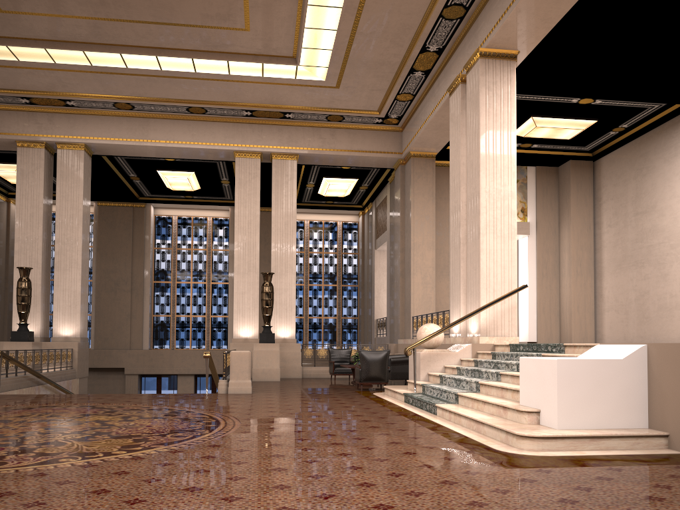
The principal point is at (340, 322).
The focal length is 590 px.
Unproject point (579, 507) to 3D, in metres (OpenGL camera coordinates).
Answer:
(1.39, -1.08, -3.39)

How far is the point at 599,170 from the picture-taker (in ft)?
55.6

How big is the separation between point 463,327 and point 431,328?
124cm

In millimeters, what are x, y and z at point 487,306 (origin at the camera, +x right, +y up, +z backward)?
(2475, 264, -9846)

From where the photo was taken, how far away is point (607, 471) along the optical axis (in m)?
4.36

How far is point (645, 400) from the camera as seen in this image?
5.63 m

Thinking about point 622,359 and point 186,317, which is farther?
point 186,317

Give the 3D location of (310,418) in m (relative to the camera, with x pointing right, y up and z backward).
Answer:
(-0.37, -1.22, -7.38)

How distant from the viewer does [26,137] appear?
15589mm

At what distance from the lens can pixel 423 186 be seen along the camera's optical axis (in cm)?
1642

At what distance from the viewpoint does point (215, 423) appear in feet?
22.8

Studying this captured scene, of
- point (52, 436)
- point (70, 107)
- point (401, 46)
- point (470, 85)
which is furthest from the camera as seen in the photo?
point (70, 107)

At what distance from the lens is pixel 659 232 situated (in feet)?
47.0

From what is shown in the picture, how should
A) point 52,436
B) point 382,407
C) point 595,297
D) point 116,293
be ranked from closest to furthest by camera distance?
point 52,436 → point 382,407 → point 595,297 → point 116,293

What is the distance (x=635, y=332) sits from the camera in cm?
1520

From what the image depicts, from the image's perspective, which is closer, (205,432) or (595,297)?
(205,432)

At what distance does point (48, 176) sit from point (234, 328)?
21.6 ft

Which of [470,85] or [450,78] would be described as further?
[450,78]

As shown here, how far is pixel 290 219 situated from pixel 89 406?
924 centimetres

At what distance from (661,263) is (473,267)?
6326mm

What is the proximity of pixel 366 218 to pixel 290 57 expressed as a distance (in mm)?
10506

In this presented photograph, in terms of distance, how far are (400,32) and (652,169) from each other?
7.40m

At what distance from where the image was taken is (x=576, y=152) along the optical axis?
1684cm
